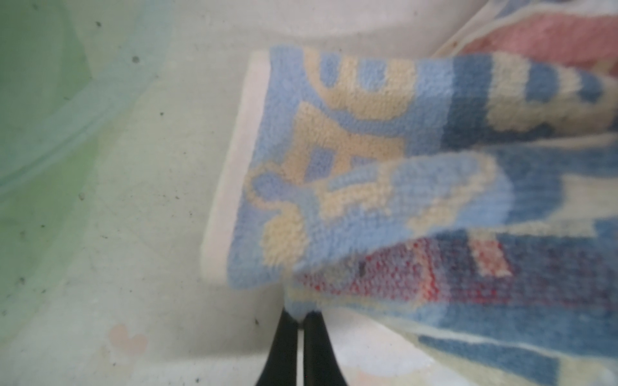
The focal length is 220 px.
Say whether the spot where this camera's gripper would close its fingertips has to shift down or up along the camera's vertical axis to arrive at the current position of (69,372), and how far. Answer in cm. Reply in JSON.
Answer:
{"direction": "down", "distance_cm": 2.4}

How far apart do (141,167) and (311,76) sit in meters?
0.079

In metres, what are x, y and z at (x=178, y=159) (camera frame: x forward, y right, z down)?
(0.093, -0.053, -0.011)

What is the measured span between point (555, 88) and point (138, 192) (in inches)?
5.85

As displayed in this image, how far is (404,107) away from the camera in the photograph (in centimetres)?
7.7

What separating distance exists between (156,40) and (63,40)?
3.7 centimetres

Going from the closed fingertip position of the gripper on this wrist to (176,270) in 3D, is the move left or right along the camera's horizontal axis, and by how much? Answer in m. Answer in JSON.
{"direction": "left", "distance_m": 0.053}

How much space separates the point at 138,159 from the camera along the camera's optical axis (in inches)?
3.63

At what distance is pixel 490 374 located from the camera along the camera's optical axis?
0.079 m

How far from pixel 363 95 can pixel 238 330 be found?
0.106 m

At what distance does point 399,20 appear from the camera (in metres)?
0.095

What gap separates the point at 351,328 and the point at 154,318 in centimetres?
8.8

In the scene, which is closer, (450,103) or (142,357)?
(450,103)

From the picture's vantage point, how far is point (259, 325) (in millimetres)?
97

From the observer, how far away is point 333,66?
8.1 centimetres

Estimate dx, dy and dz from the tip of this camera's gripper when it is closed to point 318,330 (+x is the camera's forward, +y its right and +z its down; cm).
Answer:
(-2.1, 0.7, -0.5)

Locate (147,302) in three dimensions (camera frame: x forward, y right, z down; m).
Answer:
(0.094, -0.067, 0.047)

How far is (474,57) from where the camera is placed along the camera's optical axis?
0.068m

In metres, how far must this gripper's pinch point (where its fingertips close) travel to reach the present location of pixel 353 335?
0.029

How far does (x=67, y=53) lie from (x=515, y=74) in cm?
16.4

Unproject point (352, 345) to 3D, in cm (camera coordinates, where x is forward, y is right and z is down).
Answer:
(10.0, 2.4, 6.9)

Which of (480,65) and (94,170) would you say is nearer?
(480,65)

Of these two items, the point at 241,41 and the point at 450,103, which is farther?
the point at 241,41

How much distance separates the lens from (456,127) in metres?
0.074

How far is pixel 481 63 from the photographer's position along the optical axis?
6.7 cm
